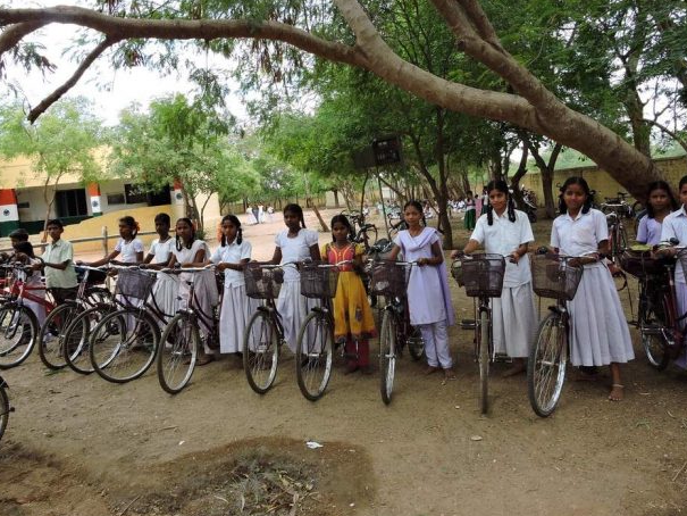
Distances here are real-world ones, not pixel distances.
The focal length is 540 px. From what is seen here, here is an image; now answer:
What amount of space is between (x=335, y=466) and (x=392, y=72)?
131 inches

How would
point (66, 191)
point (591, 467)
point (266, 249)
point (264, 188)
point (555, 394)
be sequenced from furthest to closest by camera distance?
1. point (264, 188)
2. point (66, 191)
3. point (266, 249)
4. point (555, 394)
5. point (591, 467)

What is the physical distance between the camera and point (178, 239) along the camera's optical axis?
5851mm

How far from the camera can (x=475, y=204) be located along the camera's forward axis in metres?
14.6

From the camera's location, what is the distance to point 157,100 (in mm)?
18152

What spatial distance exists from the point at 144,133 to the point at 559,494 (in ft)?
69.3

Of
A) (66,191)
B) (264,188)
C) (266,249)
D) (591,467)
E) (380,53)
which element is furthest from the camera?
(264,188)

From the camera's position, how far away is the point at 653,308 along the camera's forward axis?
4359 millimetres

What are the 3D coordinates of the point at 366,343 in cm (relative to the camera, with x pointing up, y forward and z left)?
(-81, 519, -21)

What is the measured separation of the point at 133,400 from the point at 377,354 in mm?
2448

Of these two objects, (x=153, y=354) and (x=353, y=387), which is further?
(x=153, y=354)

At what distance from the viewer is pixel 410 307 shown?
480cm

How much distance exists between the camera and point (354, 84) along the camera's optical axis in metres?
9.59

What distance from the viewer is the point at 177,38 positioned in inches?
186

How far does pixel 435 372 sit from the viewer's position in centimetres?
502

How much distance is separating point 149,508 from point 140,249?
3975mm

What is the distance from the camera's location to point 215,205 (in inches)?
1432

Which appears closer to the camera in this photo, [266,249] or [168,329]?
[168,329]

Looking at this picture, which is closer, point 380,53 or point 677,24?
point 380,53

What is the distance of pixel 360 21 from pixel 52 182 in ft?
91.1

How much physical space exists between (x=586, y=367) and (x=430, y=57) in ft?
27.3

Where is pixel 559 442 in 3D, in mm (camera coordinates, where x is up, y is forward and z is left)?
(-1189, 3567, -1393)

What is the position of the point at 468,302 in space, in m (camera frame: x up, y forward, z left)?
(-0.64, 7.82, -1.79)
